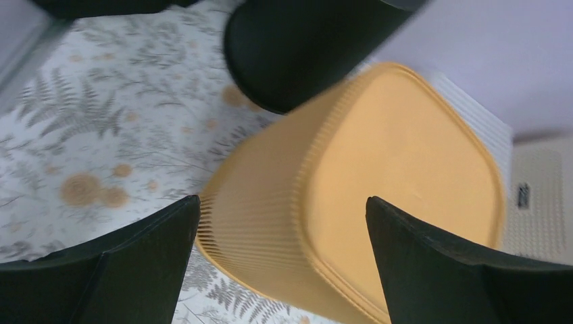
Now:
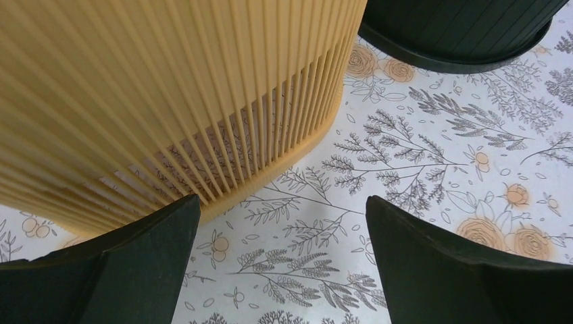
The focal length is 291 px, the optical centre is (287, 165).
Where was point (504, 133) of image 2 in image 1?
hidden
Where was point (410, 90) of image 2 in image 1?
[257, 116]
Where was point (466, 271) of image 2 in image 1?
on the gripper
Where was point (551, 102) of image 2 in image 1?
hidden
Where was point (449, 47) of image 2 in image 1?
[278, 99]
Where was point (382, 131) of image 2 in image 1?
[239, 137]
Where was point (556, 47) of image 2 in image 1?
hidden
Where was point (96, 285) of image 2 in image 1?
on the gripper
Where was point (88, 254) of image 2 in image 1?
on the gripper
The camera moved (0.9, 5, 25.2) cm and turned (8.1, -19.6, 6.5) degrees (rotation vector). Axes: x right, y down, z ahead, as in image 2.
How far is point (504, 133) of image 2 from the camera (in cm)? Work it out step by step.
Match in image 1: hidden, so can't triangulate
Estimated depth ≈ 25.0 cm
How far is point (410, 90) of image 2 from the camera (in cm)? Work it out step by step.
Match in image 1: (257, 116)
Lens distortion: small
With the camera's turn undone = (257, 116) rotated by (-8.1, 19.6, -6.5) degrees = (355, 155)
Shift in y = 155 − 90 = 65 px
Pixels from centre = 155 − 165 = -10 px
Depth = (focal length × move down − pixels from centre × move ahead) ÷ shift = (291 × 5 − (-10) × 25.2) ÷ 65 = (1455 − (-252)) ÷ 65 = 1707 ÷ 65 = 26.3 cm
